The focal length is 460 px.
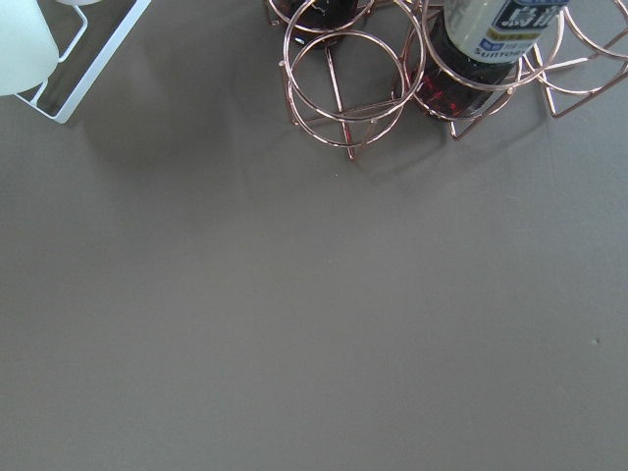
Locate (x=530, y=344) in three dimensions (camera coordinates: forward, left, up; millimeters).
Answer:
(383, -181, -90)

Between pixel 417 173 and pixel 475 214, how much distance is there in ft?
0.199

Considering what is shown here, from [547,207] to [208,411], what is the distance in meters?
0.335

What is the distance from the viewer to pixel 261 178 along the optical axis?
393 millimetres

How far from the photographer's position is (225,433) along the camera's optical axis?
38.0 centimetres

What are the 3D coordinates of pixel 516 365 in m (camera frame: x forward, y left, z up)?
(0.382, -0.169, -0.107)

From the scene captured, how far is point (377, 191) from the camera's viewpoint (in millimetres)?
392

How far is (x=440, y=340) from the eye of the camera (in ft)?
1.260

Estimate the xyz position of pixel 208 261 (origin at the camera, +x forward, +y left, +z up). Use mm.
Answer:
(389, 90, -20)

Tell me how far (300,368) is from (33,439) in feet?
0.760

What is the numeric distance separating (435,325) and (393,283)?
1.94 inches

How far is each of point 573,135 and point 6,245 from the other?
0.498 meters

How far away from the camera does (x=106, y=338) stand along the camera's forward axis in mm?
385

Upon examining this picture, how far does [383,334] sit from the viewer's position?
1.262 ft

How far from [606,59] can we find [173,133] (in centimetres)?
38.5

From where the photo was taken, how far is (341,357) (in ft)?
1.259

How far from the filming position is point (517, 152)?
1.291ft

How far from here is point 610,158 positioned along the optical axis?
393 millimetres
